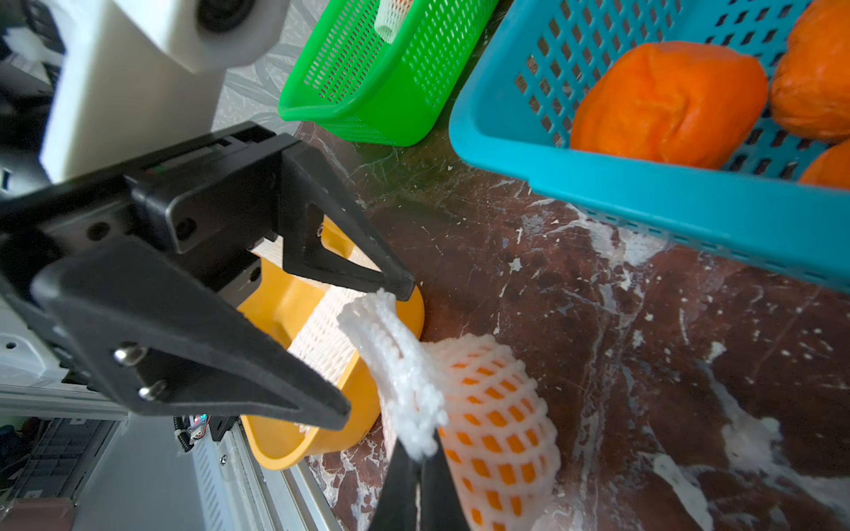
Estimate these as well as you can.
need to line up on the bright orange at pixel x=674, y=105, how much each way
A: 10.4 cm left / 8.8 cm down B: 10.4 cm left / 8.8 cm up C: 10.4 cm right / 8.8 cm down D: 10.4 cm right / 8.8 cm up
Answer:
D
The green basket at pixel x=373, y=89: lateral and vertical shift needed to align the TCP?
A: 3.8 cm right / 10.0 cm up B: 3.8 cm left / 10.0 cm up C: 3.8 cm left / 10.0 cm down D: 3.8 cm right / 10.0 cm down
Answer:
B
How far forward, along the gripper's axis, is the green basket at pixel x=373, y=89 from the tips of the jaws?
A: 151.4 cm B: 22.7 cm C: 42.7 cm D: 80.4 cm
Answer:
B
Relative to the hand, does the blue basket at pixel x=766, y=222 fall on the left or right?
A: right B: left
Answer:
A
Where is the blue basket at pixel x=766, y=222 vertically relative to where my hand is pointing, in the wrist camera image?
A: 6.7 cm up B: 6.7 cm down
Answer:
A
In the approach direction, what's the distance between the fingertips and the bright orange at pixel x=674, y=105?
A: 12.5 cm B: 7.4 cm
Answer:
B
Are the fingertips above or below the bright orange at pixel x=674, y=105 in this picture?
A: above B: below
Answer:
B
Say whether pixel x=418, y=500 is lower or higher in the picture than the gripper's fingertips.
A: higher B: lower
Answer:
B
